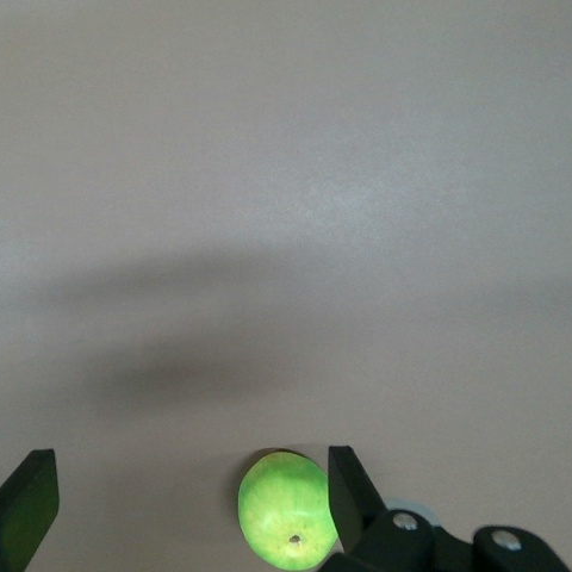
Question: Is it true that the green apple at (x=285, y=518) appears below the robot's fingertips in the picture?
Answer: Yes.

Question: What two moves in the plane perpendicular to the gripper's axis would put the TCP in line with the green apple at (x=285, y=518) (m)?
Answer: Right by 0.058m, down by 0.128m.

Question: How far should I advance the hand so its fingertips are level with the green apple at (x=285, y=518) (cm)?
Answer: Approx. 15.7cm.

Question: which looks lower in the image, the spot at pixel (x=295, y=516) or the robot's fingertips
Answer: The spot at pixel (x=295, y=516).

